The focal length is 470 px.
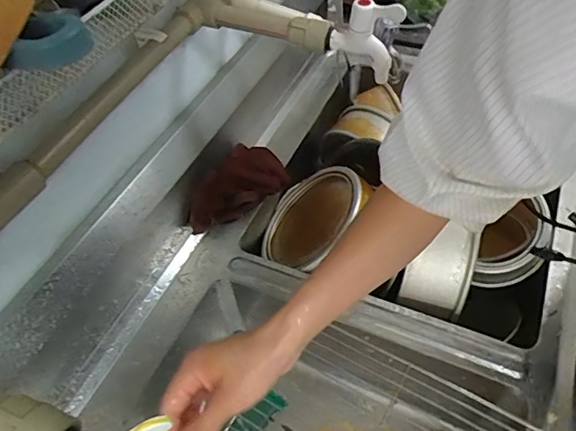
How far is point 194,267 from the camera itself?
2.163 feet

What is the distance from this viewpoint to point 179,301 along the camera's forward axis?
62.7 centimetres

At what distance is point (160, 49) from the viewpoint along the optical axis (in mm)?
543

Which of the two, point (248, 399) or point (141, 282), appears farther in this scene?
point (141, 282)

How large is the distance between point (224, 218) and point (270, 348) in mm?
332

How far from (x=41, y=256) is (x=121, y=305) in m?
0.127

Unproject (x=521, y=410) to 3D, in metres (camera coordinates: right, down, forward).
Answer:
(0.257, 0.215, 0.523)

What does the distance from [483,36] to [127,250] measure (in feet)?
1.542

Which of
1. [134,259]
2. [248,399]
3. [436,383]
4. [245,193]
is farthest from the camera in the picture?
[245,193]

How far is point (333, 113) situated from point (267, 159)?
21.4 centimetres

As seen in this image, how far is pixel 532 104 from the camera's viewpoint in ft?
0.837

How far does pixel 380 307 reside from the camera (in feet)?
1.995

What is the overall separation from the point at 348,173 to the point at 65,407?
474 millimetres

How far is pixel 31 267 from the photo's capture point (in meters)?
0.516

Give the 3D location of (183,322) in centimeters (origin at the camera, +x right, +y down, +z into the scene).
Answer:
(-13.6, 13.9, 61.8)

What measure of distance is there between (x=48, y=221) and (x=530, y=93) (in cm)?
48.5

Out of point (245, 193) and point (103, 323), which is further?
point (245, 193)

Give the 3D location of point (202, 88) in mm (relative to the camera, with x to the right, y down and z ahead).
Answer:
(-129, -190, 711)

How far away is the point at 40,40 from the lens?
226mm

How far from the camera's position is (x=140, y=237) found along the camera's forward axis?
2.010ft

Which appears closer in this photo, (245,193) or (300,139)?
(245,193)

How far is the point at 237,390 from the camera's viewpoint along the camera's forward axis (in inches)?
15.29

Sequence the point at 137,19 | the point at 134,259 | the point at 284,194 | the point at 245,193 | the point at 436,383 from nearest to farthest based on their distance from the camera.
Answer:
the point at 137,19, the point at 436,383, the point at 134,259, the point at 245,193, the point at 284,194
